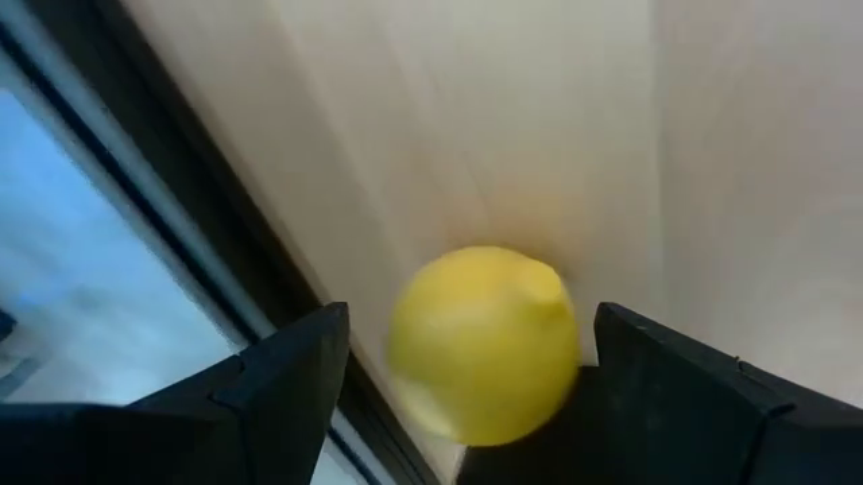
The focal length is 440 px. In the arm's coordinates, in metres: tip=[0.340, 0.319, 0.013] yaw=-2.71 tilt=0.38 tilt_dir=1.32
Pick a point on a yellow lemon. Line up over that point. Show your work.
Yellow lemon: pixel (482, 342)
Where the gripper would land: (475, 322)
Offset right in the image: about 0.003 m
Offset up in the image: about 0.007 m (as if seen from straight overhead; perspective puts the point's pixel below the landing spot)
Image right, in the arm's axes = (cos(yaw), sin(yaw)) = (cos(-2.71), sin(-2.71)) = (-0.908, -0.418)
Image up, in the arm's axes = (-sin(yaw), cos(yaw)) = (0.418, -0.908)
Move = offset right * image right + offset up * image up = 0.003 * (-0.908, -0.418) + 0.007 * (0.418, -0.908) = (0.000, -0.008) m
Target = tip + move = (0.340, 0.319) + (0.000, -0.008) = (0.340, 0.311) m
Length of the move = sqrt(0.000^2 + (-0.008)^2) = 0.008 m
Already lined up (within 0.02 m)? 0.008 < 0.02, so yes
